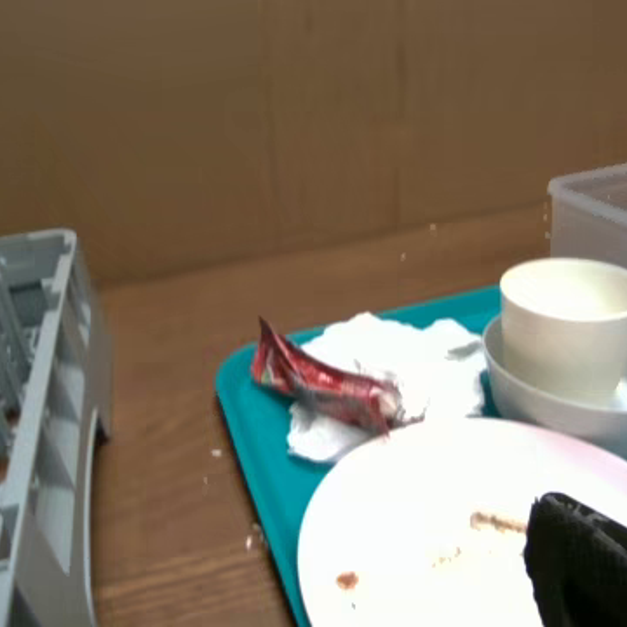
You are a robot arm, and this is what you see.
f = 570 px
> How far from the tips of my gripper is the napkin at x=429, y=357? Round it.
30 centimetres
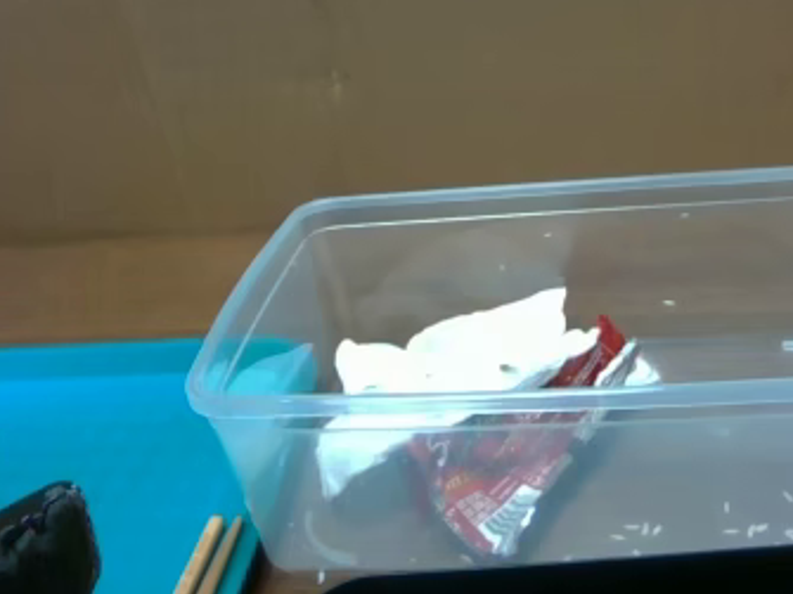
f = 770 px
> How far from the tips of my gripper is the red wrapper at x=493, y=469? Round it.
20 centimetres
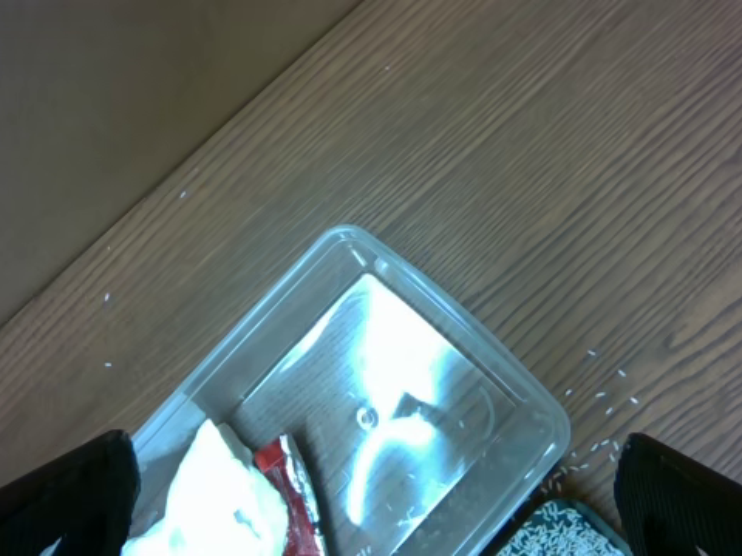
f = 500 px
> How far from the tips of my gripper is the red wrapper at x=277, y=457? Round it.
29 centimetres
